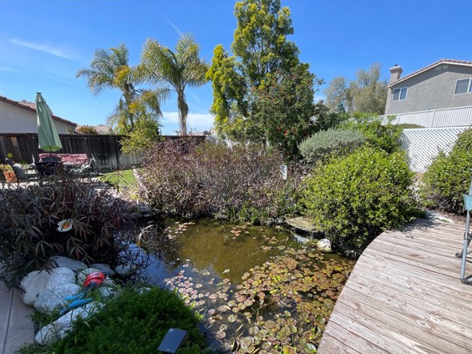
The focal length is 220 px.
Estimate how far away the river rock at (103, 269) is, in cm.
274.3
